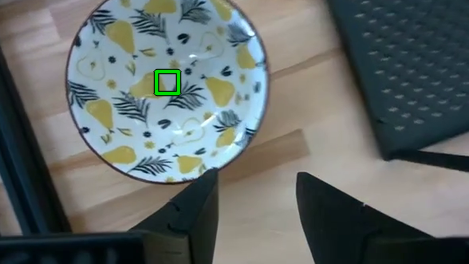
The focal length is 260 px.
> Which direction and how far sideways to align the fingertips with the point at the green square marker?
6.3 centimeters to the left
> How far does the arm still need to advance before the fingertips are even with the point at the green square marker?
10.0 centimeters
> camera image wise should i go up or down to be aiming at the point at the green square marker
up
